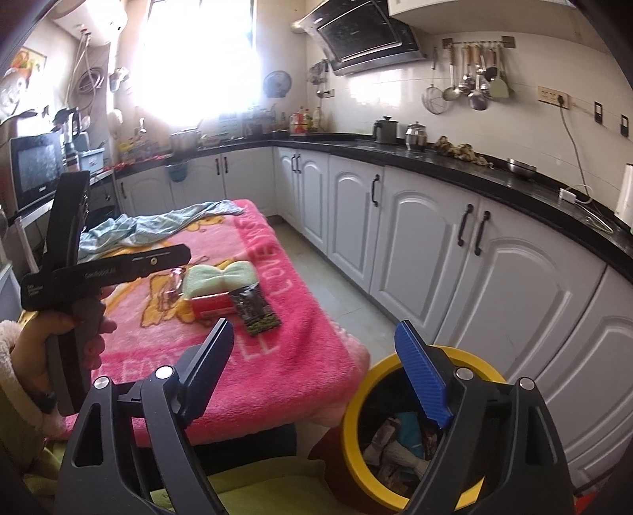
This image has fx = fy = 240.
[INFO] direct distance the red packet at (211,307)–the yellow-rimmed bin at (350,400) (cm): 24
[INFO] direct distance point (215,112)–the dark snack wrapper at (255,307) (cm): 220
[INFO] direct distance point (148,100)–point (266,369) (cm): 239
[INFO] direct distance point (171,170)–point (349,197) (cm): 126
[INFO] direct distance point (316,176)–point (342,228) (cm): 35
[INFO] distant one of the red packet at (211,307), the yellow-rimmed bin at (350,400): red packet
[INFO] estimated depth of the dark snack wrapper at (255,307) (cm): 34
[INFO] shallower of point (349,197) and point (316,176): point (349,197)
